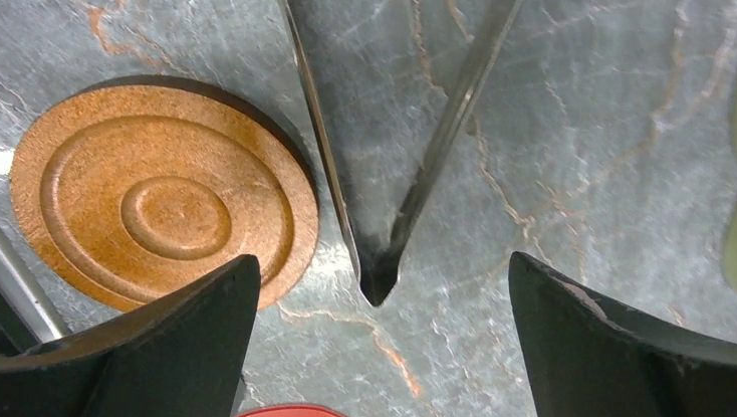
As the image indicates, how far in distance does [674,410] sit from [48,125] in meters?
0.178

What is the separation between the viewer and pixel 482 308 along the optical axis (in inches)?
8.92

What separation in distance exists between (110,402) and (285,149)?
10.0 cm

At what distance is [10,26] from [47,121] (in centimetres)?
2.9

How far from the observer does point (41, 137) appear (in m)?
0.145

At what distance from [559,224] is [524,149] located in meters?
0.047

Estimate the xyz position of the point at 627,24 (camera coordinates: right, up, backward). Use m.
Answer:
(0.092, 0.066, -0.150)

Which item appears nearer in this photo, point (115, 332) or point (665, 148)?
point (115, 332)

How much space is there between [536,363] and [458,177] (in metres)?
0.084

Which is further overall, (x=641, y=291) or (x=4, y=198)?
(x=641, y=291)

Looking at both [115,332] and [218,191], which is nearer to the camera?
[115,332]

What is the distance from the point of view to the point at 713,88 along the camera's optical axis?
0.547ft

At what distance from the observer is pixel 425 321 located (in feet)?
0.748

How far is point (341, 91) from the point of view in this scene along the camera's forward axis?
156mm

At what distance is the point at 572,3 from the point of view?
0.145 metres

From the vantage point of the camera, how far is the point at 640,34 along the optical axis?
0.501 feet

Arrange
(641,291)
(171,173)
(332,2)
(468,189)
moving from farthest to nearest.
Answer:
(641,291) > (468,189) > (171,173) > (332,2)

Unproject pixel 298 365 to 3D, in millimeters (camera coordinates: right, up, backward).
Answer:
(-38, -86, -238)

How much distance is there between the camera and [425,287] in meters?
0.214

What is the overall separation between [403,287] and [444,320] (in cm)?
3.5

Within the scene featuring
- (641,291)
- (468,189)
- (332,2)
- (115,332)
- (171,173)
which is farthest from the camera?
(641,291)

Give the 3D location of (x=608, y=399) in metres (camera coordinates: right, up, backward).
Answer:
(0.046, -0.036, -0.080)

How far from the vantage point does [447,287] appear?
21.5 cm
